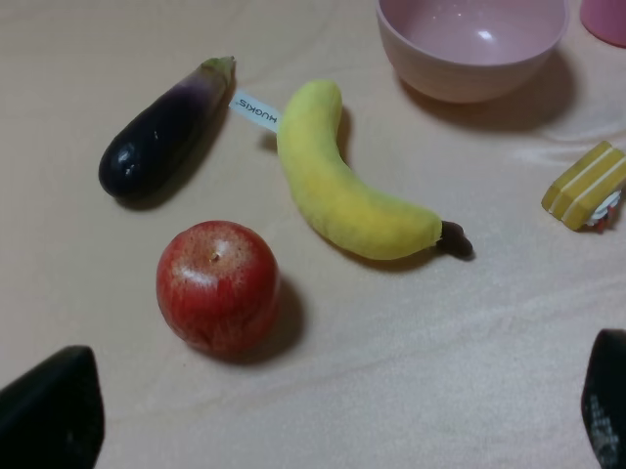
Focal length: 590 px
**Tell me how wide the apple is.**
About 2.7 inches.

